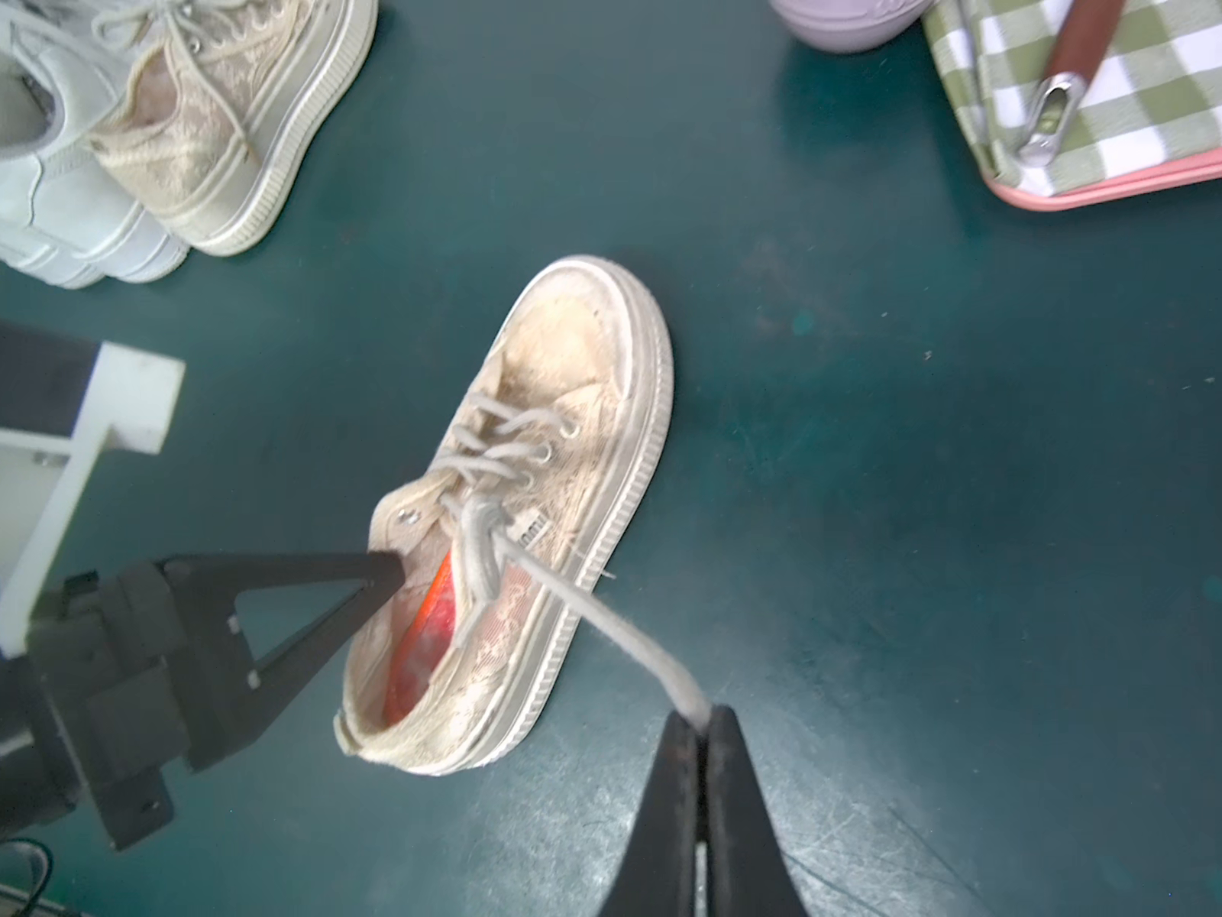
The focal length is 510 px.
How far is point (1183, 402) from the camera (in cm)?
23.8
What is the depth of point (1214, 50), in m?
0.26
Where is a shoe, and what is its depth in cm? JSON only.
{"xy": [527, 494], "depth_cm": 25.0}
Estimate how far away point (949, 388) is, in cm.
26.3
